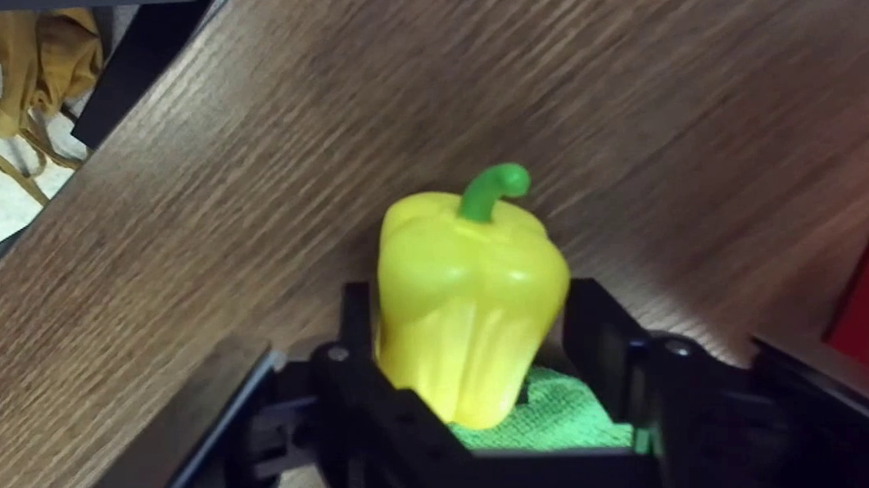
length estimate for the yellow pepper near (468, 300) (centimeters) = 6.7
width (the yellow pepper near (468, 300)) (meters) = 0.048
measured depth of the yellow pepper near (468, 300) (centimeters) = 14.7
